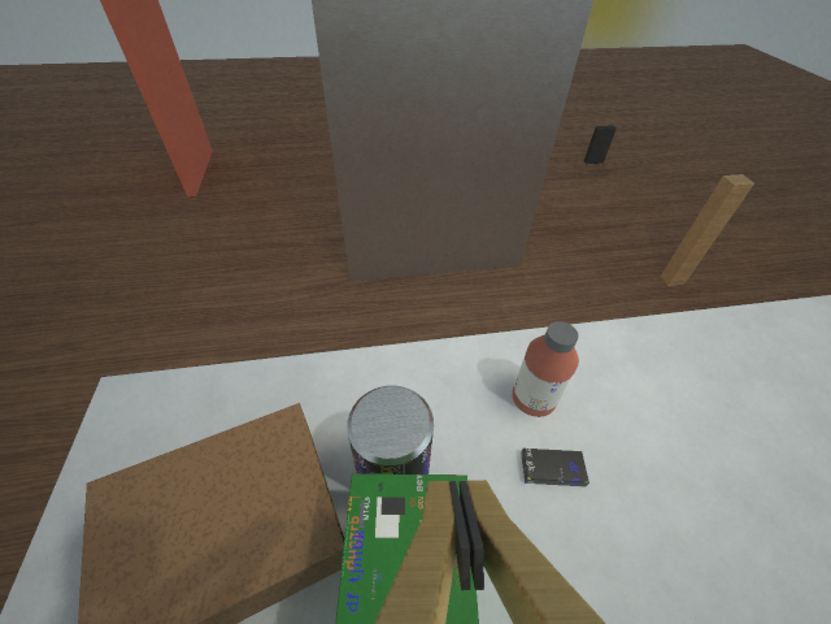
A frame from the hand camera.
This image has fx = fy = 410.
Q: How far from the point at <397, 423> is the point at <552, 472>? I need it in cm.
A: 18.4 centimeters.
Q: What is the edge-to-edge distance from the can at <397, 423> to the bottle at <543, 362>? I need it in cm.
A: 12.5 centimeters.
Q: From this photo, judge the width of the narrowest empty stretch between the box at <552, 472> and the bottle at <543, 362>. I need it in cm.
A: 4.4 centimeters.
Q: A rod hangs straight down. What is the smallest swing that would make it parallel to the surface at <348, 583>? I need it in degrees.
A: 89°.
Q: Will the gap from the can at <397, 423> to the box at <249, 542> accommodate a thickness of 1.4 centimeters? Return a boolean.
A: True
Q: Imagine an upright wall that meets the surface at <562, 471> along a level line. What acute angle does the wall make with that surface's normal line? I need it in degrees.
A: 0°.
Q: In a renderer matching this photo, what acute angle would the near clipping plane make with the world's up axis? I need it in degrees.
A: 48°.
